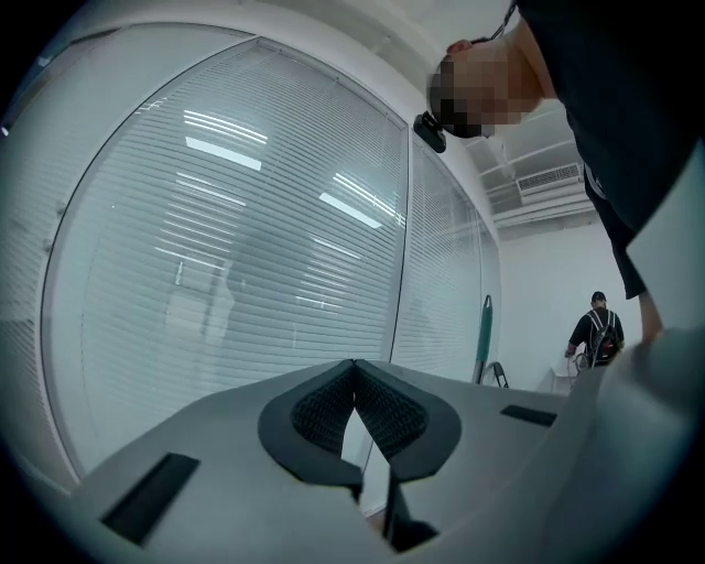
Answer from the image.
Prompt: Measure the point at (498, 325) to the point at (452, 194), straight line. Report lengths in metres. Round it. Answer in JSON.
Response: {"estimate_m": 1.69}

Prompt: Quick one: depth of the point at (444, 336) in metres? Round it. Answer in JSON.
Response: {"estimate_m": 0.78}

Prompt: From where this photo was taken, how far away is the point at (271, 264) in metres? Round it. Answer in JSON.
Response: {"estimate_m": 0.37}

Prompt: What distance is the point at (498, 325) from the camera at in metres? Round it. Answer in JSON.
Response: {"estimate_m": 1.61}

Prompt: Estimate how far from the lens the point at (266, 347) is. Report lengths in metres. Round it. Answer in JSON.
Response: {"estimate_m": 0.34}

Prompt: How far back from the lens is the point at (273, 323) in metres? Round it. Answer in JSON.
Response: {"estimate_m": 0.36}

